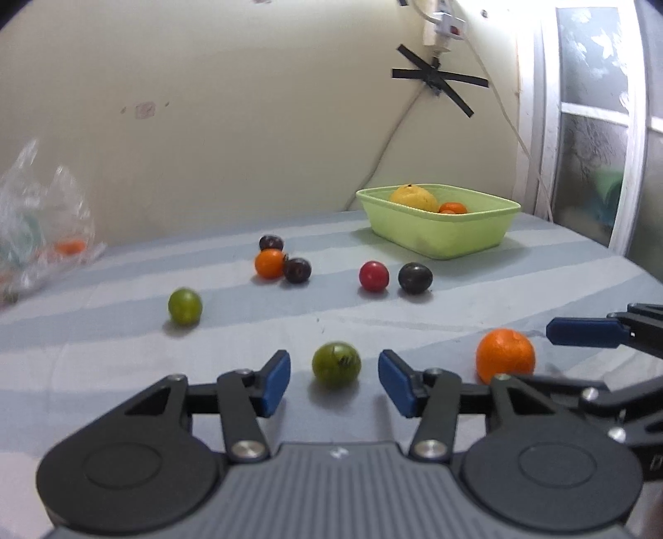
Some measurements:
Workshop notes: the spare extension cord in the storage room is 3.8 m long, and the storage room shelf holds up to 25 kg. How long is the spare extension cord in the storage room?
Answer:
3.8 m
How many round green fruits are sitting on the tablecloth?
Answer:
There are two round green fruits on the tablecloth.
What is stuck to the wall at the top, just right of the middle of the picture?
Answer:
Strips of black tape are stuck to the wall there, crossing over a cable.
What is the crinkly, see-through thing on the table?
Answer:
It is a clear plastic bag.
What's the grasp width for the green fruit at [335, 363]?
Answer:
0.03m.
